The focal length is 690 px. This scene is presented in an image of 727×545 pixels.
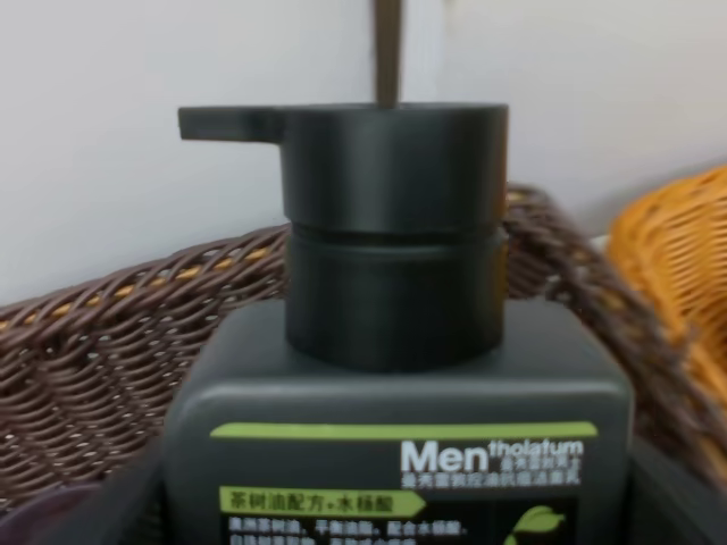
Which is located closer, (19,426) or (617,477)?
(617,477)

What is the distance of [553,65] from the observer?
0.29 metres

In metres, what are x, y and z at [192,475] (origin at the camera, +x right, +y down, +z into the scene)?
(-0.024, 0.027, 0.095)

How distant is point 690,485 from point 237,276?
0.569 feet

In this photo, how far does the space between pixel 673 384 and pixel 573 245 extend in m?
0.05

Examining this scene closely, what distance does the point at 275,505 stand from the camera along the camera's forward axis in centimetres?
9.7

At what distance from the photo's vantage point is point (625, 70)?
31.0 centimetres

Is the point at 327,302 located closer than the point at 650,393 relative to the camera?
Yes

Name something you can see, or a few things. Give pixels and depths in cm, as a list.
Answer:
- bottle (398, 374): 9.6 cm

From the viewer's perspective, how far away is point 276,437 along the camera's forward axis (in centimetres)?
9.5

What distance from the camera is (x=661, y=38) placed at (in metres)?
0.30

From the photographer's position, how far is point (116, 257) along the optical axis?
0.29m

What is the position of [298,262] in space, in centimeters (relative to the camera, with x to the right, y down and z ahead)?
(-1.0, -0.2, 10.0)

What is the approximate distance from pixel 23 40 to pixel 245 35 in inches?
2.87

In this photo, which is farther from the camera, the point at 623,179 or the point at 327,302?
the point at 623,179

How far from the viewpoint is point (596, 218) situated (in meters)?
0.36

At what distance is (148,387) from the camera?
254 mm
